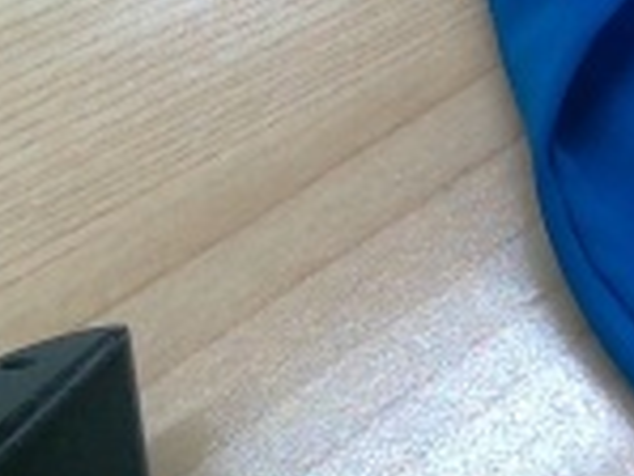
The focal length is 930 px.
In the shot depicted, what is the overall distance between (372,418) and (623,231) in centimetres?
3.7

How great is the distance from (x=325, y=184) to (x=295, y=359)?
2.4 cm

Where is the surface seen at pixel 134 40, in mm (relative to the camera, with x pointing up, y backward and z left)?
(27, -138, 24)

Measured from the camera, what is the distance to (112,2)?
142mm

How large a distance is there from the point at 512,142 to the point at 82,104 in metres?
0.057

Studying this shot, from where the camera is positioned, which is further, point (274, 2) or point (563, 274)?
point (274, 2)

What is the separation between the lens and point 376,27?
13.2 cm

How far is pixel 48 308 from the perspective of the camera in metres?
0.118

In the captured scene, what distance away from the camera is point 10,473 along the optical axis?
0.229 ft

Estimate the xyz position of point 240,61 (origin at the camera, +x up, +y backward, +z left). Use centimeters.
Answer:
(2.4, -13.3, 1.0)

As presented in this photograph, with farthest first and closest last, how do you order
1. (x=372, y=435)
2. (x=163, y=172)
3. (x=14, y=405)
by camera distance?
(x=163, y=172) → (x=372, y=435) → (x=14, y=405)

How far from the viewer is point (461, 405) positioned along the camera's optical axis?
10.1cm

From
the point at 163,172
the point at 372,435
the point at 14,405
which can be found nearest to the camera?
the point at 14,405

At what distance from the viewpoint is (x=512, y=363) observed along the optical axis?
0.336ft

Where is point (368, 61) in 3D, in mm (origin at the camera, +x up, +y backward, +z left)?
(24, -129, -7)

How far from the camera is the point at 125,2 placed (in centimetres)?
14.2

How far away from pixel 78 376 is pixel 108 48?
70 millimetres

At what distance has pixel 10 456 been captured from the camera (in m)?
0.070

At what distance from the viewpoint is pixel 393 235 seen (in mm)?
114

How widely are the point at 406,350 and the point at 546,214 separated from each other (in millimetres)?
23

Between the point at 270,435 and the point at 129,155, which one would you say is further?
the point at 129,155

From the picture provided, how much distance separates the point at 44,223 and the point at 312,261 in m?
0.034

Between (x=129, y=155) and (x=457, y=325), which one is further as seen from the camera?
(x=129, y=155)
